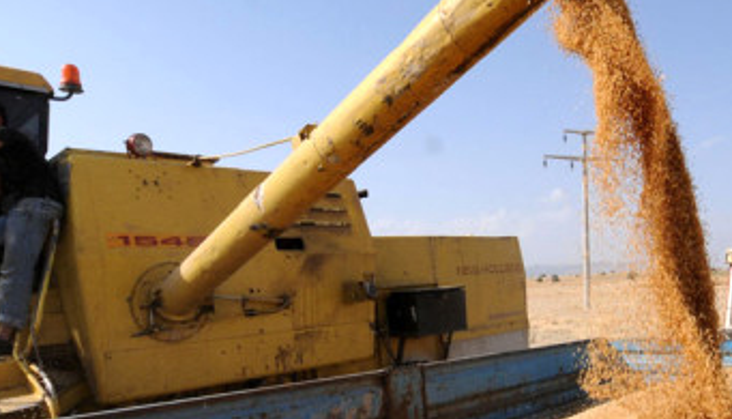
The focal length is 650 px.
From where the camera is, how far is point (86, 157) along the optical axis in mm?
3285

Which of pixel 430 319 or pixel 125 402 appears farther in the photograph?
pixel 430 319

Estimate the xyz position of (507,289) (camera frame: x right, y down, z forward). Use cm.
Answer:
(125, 69, 555)

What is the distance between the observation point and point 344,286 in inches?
160

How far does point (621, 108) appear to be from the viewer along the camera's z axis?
2.35 metres

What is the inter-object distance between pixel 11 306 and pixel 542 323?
1781 cm

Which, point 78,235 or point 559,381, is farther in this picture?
point 559,381

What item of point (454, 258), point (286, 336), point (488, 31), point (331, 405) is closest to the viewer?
point (488, 31)

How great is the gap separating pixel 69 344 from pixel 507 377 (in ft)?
7.88

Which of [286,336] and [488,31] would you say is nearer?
[488,31]

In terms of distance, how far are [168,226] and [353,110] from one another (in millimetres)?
1390

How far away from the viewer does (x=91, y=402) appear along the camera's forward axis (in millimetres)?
3159

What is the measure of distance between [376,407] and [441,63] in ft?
5.35

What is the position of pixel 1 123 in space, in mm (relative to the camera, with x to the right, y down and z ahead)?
(-1939, -455, 3692)

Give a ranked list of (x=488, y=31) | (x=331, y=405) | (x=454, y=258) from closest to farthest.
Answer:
(x=488, y=31), (x=331, y=405), (x=454, y=258)

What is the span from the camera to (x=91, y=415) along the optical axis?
222cm

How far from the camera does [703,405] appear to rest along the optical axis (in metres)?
2.46

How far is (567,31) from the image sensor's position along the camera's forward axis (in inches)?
91.7

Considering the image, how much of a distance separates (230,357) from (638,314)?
2069 millimetres

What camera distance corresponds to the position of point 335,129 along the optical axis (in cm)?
261

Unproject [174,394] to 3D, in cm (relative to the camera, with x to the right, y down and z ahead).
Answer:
(-94, 93, 332)

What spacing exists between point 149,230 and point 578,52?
2230 mm

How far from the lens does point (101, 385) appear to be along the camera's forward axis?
309 centimetres
